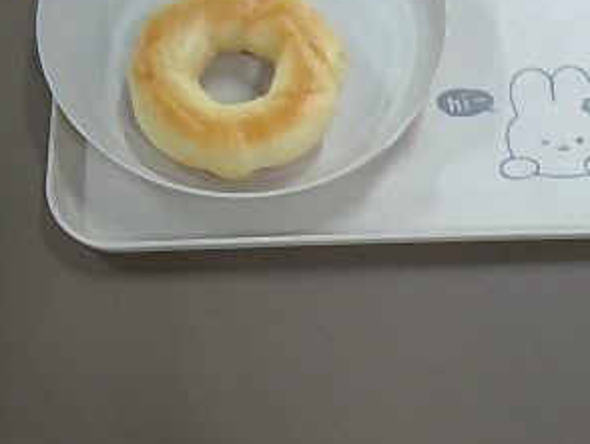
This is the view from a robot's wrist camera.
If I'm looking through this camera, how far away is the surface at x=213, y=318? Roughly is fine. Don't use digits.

Forty-three centimetres

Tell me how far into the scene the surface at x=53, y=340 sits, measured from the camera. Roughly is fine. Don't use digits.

Forty-three centimetres

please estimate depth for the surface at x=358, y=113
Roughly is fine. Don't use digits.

Forty-seven centimetres

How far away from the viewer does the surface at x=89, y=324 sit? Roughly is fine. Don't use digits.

Forty-three centimetres

